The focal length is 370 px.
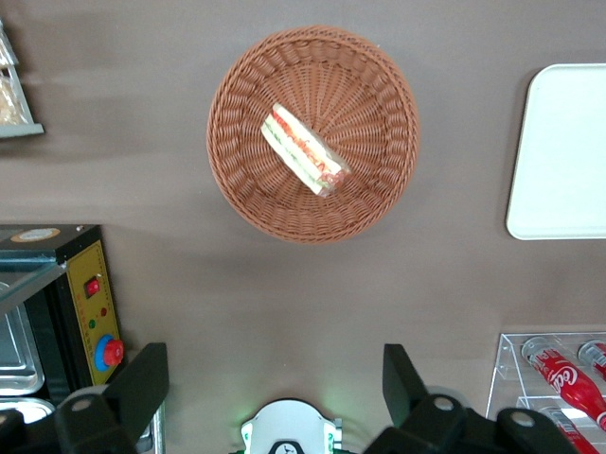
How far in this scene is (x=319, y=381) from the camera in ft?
2.32

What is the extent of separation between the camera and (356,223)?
0.56 m

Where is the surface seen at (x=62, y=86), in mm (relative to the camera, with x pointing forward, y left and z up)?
(535, 356, 213)

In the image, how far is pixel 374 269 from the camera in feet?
2.08

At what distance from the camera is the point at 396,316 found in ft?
2.18

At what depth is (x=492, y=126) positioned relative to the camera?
0.56 meters

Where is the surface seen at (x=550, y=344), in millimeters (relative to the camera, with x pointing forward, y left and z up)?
(681, -457, -211)

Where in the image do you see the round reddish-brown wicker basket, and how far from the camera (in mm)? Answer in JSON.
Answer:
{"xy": [379, 180], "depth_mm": 563}

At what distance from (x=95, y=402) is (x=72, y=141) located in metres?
0.57

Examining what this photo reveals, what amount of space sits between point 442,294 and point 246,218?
1.217 ft

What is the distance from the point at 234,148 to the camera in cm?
54.9

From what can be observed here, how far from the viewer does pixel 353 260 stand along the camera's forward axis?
0.63 metres

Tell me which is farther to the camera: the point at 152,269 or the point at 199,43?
the point at 152,269

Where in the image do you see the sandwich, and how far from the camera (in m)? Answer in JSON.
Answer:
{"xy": [305, 152], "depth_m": 0.472}

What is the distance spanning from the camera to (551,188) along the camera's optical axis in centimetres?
59.2

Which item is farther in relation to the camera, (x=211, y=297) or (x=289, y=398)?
(x=289, y=398)

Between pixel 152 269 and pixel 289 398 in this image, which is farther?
pixel 289 398

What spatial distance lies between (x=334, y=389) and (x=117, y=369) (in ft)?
1.33

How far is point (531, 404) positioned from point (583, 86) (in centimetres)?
58.4

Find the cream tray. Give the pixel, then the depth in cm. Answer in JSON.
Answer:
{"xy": [564, 152], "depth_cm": 57.4}
